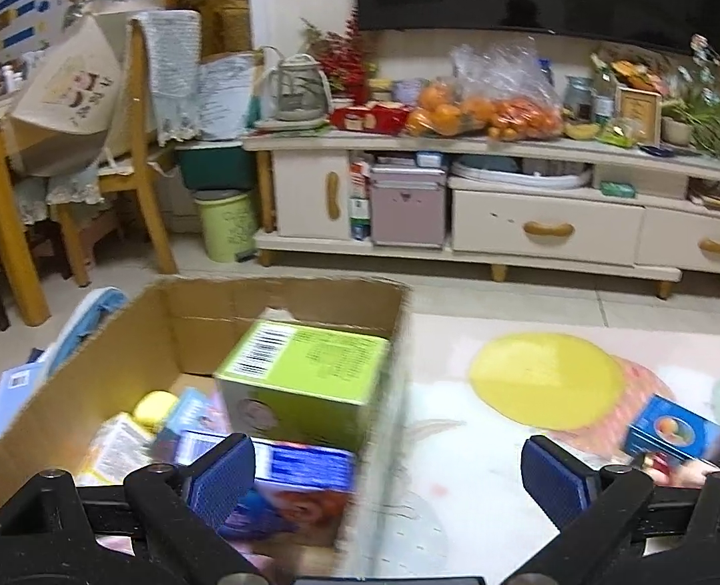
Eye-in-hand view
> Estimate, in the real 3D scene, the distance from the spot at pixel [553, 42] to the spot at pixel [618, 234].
It comes to 2.3 ft.
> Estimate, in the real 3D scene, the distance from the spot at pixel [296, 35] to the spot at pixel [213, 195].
It comes to 2.1 ft.
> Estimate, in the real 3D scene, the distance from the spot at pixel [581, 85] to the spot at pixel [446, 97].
It comes to 1.7 ft.
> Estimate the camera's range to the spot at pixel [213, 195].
Close to 5.5 ft.
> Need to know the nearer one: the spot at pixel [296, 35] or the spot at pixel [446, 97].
It's the spot at pixel [446, 97].
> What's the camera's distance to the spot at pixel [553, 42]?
Depth: 4.9 ft.
